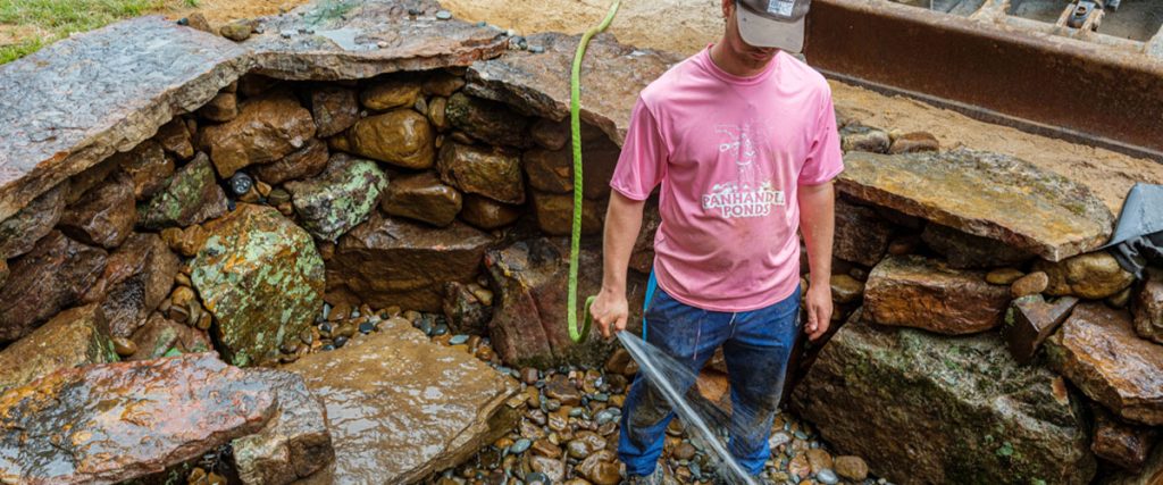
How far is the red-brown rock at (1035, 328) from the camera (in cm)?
319.1
